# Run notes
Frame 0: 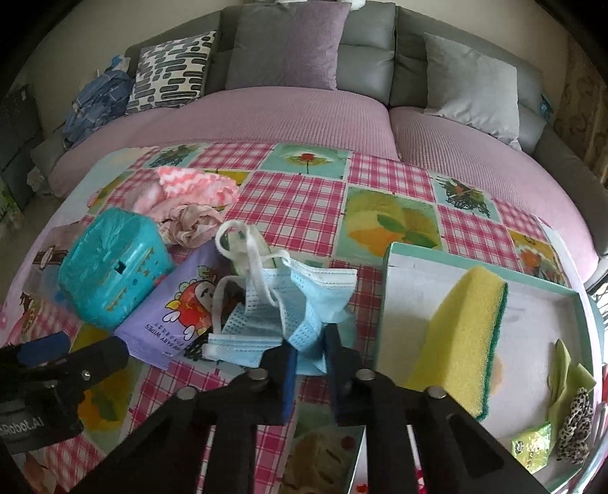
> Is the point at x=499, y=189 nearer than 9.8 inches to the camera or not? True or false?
false
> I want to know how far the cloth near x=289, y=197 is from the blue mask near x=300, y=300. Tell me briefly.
Around 7.1 inches, point to point.
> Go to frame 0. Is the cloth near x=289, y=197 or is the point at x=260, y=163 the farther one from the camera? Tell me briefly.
the point at x=260, y=163
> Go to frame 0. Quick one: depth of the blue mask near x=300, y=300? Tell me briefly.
4.6 inches or so.
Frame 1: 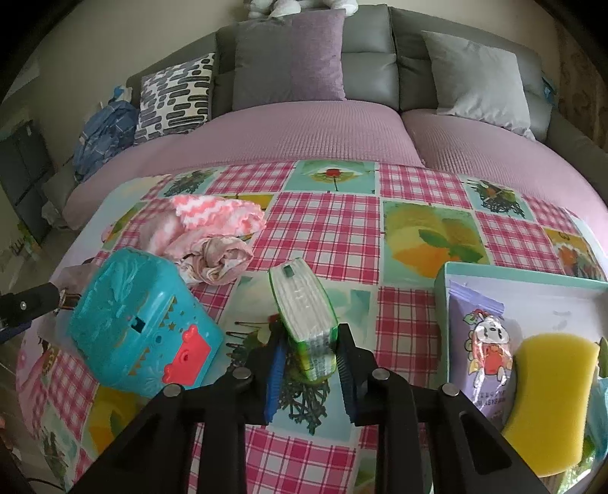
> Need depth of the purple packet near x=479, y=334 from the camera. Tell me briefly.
Roughly 4.4 inches.
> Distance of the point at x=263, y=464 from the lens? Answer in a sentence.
Its depth is about 4.3 inches.
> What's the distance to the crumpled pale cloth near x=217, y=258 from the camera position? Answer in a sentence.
That's 7.3 inches.
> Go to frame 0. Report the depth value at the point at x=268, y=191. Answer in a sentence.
The depth is 10.7 inches.
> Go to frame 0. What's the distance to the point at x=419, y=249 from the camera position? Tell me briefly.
Roughly 7.2 inches from the viewpoint.
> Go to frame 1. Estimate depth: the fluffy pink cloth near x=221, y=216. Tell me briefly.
8.5 inches, roughly.
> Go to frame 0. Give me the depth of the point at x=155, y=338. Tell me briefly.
5.0 inches, roughly.
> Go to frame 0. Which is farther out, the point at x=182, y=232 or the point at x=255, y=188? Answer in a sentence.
My answer is the point at x=255, y=188.
